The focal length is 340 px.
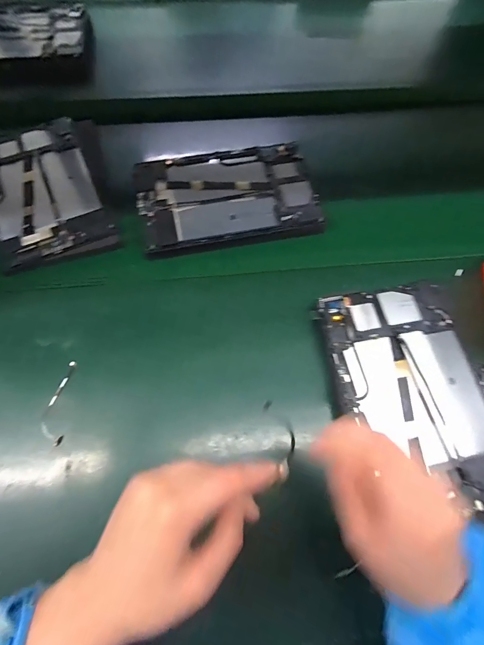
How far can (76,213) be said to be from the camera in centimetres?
44.4

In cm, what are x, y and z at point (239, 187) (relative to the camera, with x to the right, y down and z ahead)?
(-0.3, -18.7, 46.3)

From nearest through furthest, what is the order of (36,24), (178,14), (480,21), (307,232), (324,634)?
(324,634), (307,232), (36,24), (480,21), (178,14)

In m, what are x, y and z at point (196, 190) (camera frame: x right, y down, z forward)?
(-0.062, -0.180, 0.456)

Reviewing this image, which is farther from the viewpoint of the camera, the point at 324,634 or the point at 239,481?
the point at 324,634

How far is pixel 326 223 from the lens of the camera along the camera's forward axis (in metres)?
0.464

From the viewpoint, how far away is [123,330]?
0.404 meters

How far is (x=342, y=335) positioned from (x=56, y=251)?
14.31 inches

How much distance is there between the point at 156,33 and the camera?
40.56 inches

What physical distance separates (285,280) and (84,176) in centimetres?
31.7

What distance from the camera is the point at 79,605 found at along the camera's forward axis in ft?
0.621

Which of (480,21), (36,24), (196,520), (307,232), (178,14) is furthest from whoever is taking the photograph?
(178,14)

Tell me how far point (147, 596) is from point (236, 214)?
398mm

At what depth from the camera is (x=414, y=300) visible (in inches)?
15.67

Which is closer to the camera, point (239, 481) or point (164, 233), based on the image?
point (239, 481)

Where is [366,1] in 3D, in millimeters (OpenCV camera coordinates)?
(276, -709, 744)

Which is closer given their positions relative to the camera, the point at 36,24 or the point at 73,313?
the point at 73,313

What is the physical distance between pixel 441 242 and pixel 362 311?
168mm

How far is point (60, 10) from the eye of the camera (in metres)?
0.602

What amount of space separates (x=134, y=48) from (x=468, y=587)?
4.501 feet

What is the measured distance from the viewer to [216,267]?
444 mm

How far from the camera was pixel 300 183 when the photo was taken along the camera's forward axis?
0.467 m

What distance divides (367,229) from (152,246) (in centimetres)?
29.1
